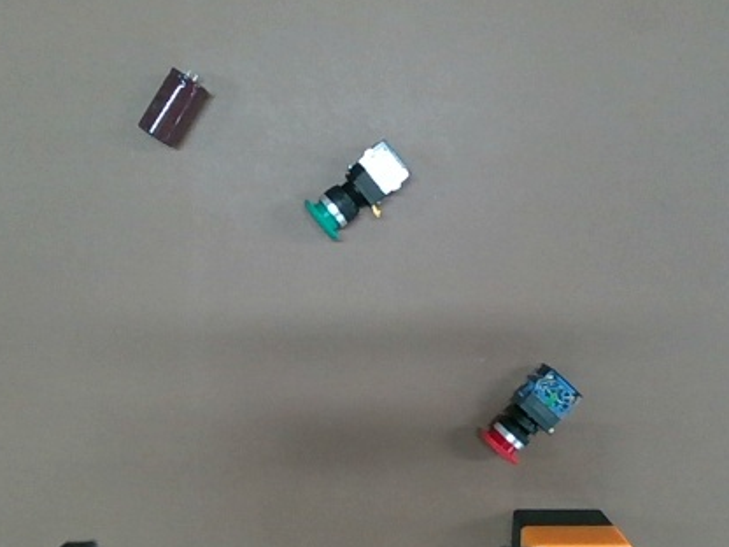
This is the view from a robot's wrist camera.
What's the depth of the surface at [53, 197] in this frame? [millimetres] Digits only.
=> 534
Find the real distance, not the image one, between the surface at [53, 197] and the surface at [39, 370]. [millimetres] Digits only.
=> 143
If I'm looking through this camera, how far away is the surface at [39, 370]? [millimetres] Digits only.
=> 547
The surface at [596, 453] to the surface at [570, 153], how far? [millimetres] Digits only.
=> 245
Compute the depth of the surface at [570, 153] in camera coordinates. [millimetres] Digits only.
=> 534
